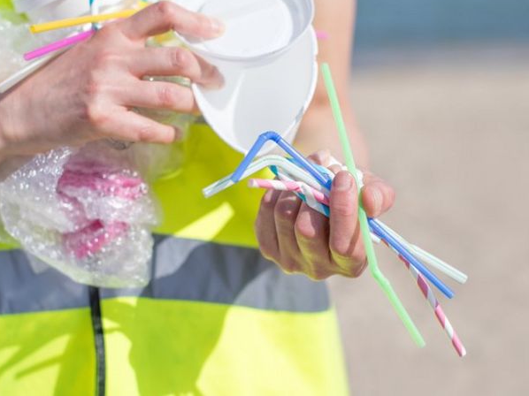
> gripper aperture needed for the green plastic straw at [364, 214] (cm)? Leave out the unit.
0.5
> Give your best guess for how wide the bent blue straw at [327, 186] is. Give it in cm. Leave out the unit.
0.6
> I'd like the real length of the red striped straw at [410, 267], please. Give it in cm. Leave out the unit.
17.4
